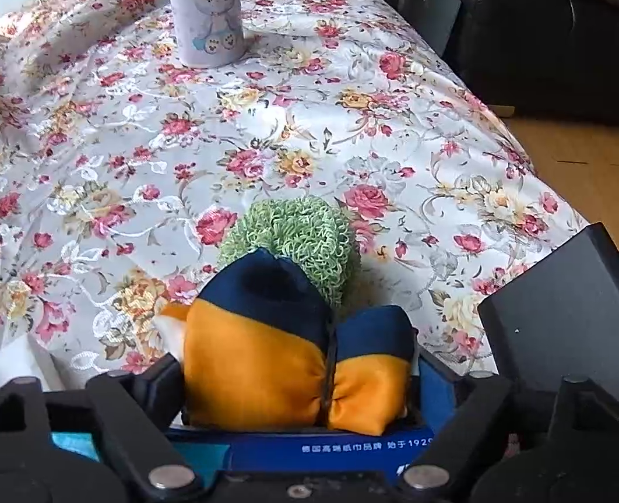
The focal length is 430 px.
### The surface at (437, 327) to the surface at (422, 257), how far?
~0.04 metres

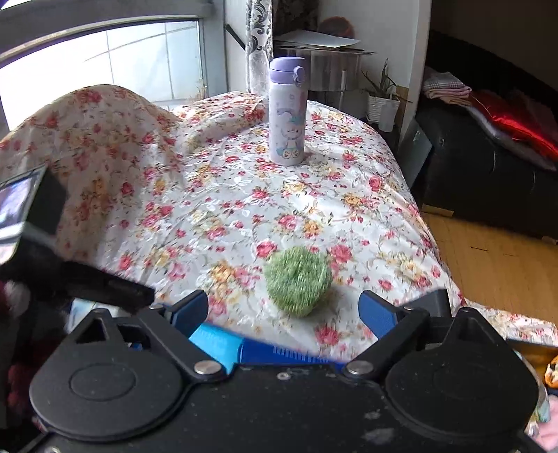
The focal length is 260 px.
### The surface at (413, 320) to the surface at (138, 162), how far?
~0.44 metres

